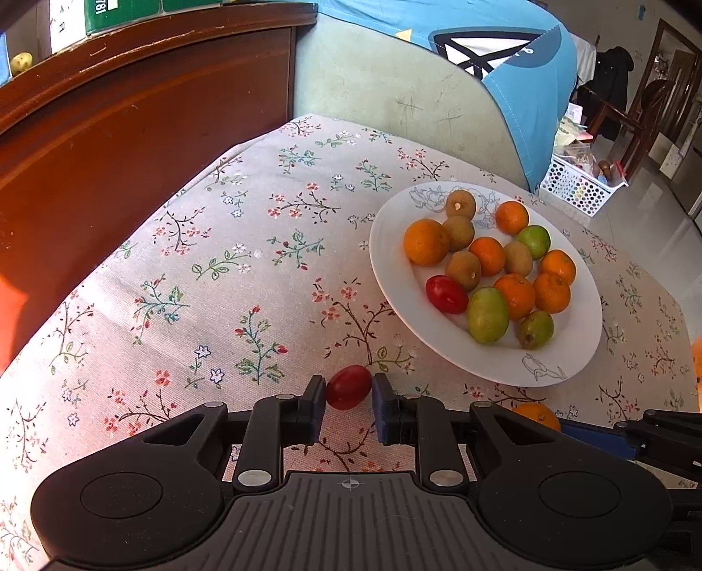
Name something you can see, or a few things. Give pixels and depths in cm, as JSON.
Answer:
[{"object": "small red tomato", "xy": [349, 387], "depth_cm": 15.3}]

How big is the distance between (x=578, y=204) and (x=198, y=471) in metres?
1.379

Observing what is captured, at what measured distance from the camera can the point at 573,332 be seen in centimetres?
20.7

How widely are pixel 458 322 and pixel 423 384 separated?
5.0cm

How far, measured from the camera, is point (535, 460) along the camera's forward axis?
5.9 cm

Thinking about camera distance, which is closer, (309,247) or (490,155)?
(309,247)

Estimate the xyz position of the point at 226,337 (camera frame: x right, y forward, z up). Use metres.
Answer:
(-0.077, 0.190, -0.021)

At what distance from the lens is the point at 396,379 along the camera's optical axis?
0.616 feet

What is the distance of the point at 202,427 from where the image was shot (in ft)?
0.268

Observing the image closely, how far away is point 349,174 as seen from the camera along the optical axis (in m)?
0.300

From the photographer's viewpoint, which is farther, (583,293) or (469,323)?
(583,293)

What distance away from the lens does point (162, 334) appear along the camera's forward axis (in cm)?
18.3

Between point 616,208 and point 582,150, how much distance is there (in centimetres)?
53.5

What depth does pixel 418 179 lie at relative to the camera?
1.006ft

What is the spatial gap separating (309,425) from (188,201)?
239 millimetres

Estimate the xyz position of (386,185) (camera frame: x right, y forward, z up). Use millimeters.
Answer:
(33, 296, 112)

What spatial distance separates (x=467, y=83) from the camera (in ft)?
0.889

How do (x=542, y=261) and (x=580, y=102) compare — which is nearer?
(x=542, y=261)
